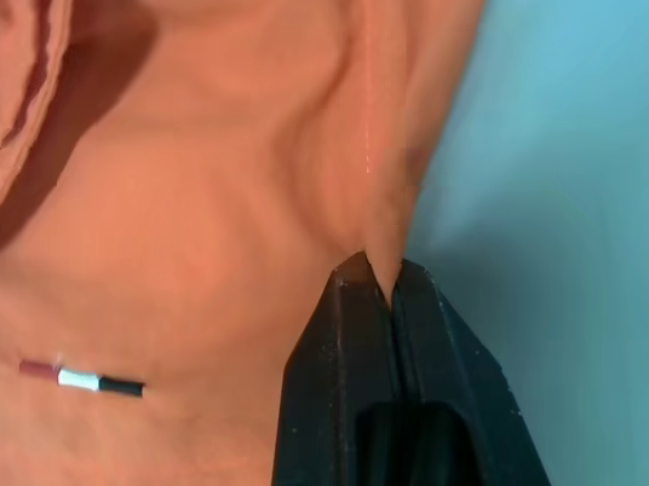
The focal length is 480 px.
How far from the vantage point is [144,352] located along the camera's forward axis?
4.56 inches

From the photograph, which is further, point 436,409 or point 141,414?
point 141,414

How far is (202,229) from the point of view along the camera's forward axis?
4.27 inches

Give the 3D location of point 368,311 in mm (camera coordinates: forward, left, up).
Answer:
(73, -7, -11)

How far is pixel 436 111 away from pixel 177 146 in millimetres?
58

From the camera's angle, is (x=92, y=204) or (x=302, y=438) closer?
(x=302, y=438)

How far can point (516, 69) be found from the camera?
0.097m

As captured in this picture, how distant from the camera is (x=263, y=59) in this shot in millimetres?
101

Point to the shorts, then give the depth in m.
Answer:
[183, 196], 0.109 m

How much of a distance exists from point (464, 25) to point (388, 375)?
68 mm

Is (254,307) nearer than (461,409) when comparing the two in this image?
No

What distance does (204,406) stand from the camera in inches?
4.48

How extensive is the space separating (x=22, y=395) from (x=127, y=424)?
0.104 feet

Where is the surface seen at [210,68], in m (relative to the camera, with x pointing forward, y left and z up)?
(0.107, 0.025, 0.039)

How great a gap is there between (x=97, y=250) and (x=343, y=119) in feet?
0.224

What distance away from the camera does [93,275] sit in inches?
4.66

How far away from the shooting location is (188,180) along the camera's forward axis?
10.9 centimetres

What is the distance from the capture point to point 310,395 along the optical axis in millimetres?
64
